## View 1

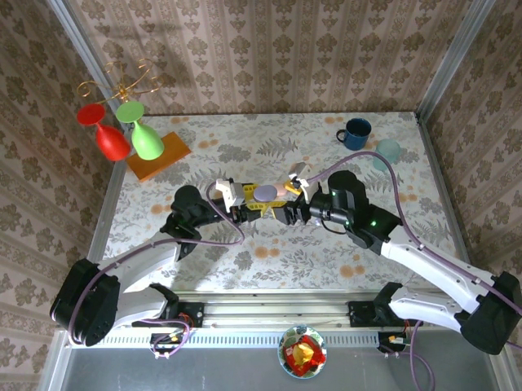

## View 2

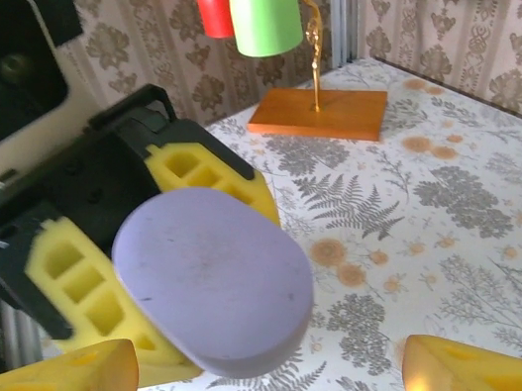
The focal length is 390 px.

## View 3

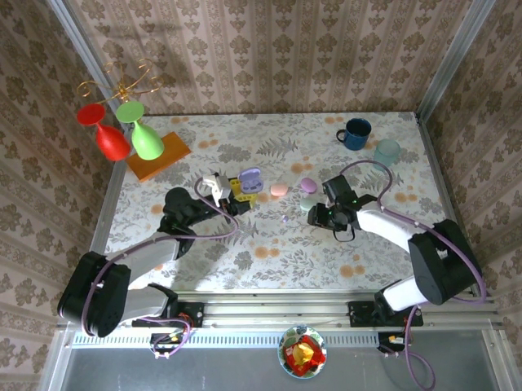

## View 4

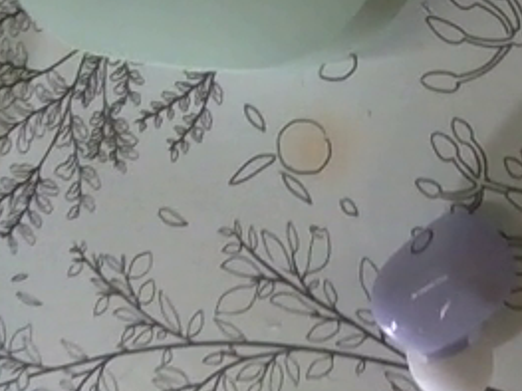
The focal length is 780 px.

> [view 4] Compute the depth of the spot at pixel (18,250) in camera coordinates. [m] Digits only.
0.152
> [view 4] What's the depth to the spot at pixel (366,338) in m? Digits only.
0.123
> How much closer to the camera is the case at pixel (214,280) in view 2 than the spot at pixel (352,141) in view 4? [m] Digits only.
0.022
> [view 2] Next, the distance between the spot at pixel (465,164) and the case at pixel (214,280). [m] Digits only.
0.514
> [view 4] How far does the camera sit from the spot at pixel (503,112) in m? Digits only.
0.107
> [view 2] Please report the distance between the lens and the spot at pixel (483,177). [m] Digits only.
0.495
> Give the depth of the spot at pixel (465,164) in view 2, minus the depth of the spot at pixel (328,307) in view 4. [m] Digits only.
0.393
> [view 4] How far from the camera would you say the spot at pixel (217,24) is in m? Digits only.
0.096
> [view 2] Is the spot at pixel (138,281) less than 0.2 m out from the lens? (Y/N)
Y
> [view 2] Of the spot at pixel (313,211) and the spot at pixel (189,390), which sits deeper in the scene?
spot at pixel (313,211)
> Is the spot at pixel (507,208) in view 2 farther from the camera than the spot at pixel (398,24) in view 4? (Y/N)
Y
